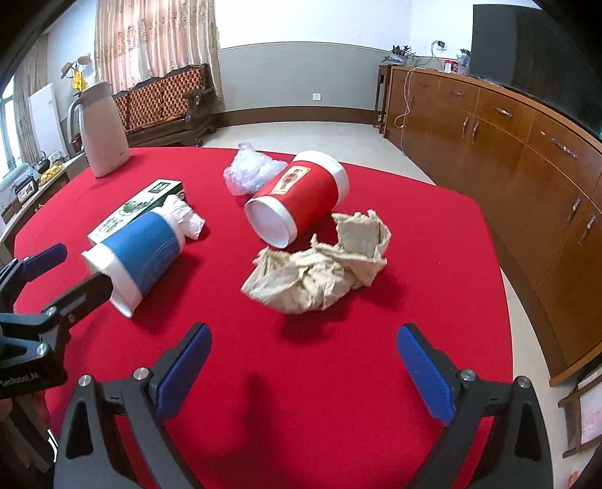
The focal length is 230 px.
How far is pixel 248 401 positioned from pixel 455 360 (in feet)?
0.474

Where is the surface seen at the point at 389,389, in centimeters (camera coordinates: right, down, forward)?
(5.5, 8.2, 12.2)

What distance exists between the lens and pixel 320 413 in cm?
11.4

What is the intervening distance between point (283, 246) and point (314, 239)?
0.037 metres

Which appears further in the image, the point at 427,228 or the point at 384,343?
the point at 427,228

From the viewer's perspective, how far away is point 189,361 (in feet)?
0.271

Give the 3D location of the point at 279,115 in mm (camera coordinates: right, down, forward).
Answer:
(-256, -1589, 2168)

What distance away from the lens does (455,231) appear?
0.752ft

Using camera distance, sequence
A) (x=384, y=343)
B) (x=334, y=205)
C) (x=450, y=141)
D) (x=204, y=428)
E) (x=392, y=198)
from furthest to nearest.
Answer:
(x=450, y=141) > (x=392, y=198) > (x=334, y=205) > (x=384, y=343) > (x=204, y=428)

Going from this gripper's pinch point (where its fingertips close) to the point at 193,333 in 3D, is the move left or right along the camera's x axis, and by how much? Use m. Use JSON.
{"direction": "left", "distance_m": 0.052}

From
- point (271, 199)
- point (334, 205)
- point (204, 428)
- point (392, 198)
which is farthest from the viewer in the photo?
point (392, 198)

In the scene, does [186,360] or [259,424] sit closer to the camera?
[186,360]

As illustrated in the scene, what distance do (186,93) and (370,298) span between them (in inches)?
85.53

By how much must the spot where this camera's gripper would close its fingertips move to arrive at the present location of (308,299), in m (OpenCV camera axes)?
(0.002, -0.012, 0.014)

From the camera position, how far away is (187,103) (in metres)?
1.472

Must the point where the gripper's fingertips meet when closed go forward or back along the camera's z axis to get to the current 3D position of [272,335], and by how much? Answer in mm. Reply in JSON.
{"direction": "forward", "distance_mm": 22}

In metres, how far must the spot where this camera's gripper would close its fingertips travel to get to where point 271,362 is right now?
0.038

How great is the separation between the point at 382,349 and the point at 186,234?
0.208 m

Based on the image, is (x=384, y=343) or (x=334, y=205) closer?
(x=384, y=343)

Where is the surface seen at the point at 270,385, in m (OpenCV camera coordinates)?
(-0.020, 0.078, 0.127)

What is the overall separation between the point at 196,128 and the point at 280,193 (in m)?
2.077

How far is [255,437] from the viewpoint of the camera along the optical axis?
10.3 cm

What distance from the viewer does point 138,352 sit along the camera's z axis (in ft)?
0.440

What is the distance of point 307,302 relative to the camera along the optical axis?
14.2 centimetres

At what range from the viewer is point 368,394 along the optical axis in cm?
12.1

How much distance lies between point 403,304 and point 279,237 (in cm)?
11.6

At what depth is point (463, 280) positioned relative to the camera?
7.09 inches
